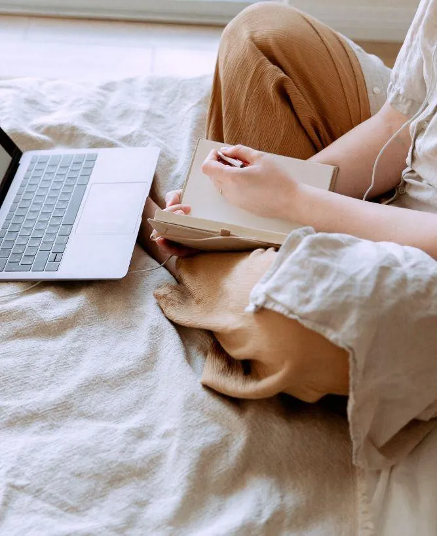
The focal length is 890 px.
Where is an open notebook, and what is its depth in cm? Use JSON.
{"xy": [228, 217], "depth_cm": 110.8}
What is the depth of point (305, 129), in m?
1.232
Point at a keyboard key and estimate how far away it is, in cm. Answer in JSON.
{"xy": [74, 205], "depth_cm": 123.2}
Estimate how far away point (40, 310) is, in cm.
112.4
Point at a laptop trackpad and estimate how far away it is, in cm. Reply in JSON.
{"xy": [112, 208], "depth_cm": 122.0}
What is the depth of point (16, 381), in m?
1.066
